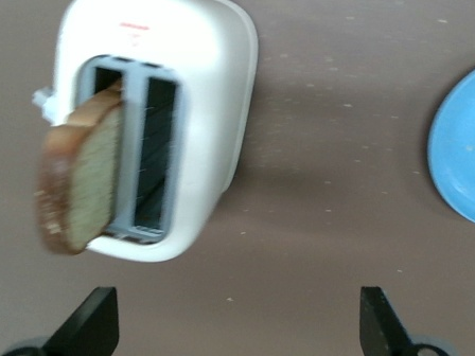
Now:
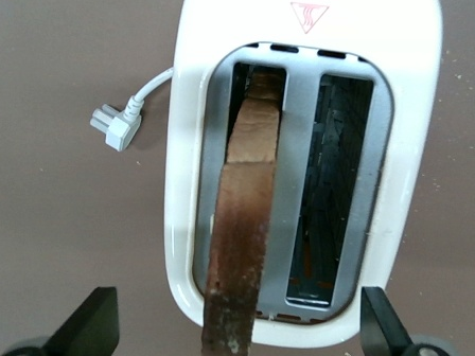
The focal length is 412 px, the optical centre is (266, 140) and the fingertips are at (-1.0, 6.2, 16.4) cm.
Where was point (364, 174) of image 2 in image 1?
[175, 144]
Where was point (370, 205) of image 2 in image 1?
[178, 164]
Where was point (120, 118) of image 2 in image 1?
[52, 98]
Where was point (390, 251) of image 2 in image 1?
[196, 197]
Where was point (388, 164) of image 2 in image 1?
[188, 138]
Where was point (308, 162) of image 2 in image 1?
[142, 134]
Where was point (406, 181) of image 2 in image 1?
[202, 150]
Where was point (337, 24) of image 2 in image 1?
[152, 46]
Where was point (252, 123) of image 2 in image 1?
[92, 103]
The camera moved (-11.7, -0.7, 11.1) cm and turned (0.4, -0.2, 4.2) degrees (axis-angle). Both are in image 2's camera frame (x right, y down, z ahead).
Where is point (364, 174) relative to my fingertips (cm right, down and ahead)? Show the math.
Match in image 1: (175, 144)
Lens distortion: small
Without the rotation = (175, 144) rotated by (-0.4, 0.2, -4.2) degrees = (177, 153)
Disparity in x = 177 - 364 = -187 px
Pixels from centre = 177 - 266 = -89 px
Depth = (focal length · move right - pixels from centre · move ahead) / disparity = (412 · (-11.7) - (-89) · 11.1) / (-187) = (-4820.4 - (-987.9)) / (-187) = -3832.5 / (-187) = 20.5 cm
Right of the camera = (x - centre x) · depth / focal length = (364 - 266) · 20.5 / 412 = 4.9 cm
Down from the camera = (y - centre y) · depth / focal length = (174 - 140) · 20.5 / 412 = 1.7 cm
From the fingertips = (right, down, depth) - fingertips = (4.9, 1.7, 20.5) - (-1.0, 6.2, 16.4) = (5.9, -4.5, 4.1) cm
Between the fingers? no
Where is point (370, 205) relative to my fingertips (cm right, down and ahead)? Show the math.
Match in image 1: (178, 164)
Lens distortion: small
Without the rotation = (178, 164) rotated by (-0.4, 0.2, -4.2) degrees = (182, 173)
Disparity in x = 182 - 370 = -188 px
Pixels from centre = 182 - 266 = -84 px
Depth = (focal length · move right - pixels from centre · move ahead) / disparity = (412 · (-11.7) - (-84) · 11.1) / (-188) = (-4820.4 - (-932.4)) / (-188) = -3888 / (-188) = 20.7 cm
Right of the camera = (x - centre x) · depth / focal length = (370 - 266) · 20.7 / 412 = 5.2 cm
Down from the camera = (y - centre y) · depth / focal length = (205 - 140) · 20.7 / 412 = 3.3 cm
From the fingertips = (right, down, depth) - fingertips = (5.2, 3.3, 20.7) - (-1.0, 6.2, 16.4) = (6.2, -2.9, 4.3) cm
Between the fingers? no
